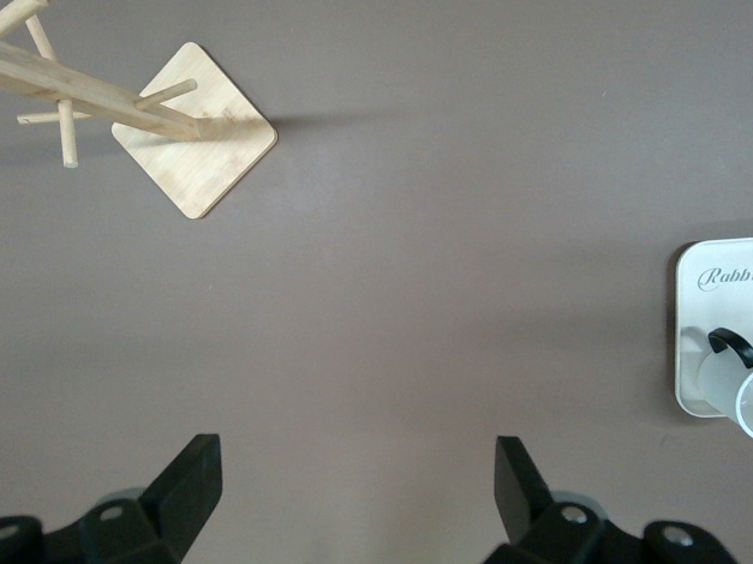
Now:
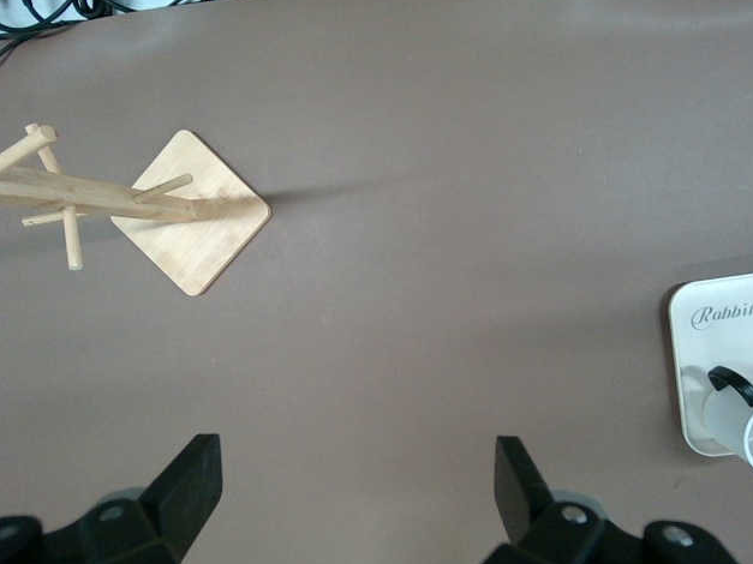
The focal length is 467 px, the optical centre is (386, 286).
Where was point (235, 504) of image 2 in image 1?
[226, 430]
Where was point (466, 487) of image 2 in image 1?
[454, 430]
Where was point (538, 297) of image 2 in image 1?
[545, 245]
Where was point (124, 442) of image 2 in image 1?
[118, 361]
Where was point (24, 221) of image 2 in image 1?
[19, 118]
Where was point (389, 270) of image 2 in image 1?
[395, 206]
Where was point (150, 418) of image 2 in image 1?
[145, 339]
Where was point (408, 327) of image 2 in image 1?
[410, 266]
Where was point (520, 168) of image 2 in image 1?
[539, 109]
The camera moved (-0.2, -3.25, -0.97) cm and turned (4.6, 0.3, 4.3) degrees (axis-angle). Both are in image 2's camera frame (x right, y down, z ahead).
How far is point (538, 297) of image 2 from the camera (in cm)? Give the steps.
In image 1: (545, 245)
Lens distortion: small
Corrected for the turn = (545, 245) rotated by (-4.6, -0.3, -4.3) degrees = (539, 271)
Shift in y = 271 - 297 = -26 px
Pixels from centre = 271 - 286 = -15 px
Depth = (focal length * move down - pixels from centre * move ahead) / shift = (467 * (-3.25) - (-15) * (-0.97)) / (-26) = (-1517.75 - 14.55) / (-26) = -1532.3 / (-26) = 58.9 cm
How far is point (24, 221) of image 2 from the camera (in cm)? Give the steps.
In image 1: (19, 118)
Lens distortion: small
Corrected for the turn = (19, 118) rotated by (-4.6, -0.3, -4.3) degrees = (13, 186)
Shift in y = 186 - 221 = -35 px
Pixels from centre = 186 - 286 = -100 px
Depth = (focal length * move down - pixels from centre * move ahead) / shift = (467 * (-3.25) - (-100) * (-0.97)) / (-35) = (-1517.75 - 97) / (-35) = -1614.75 / (-35) = 46.1 cm
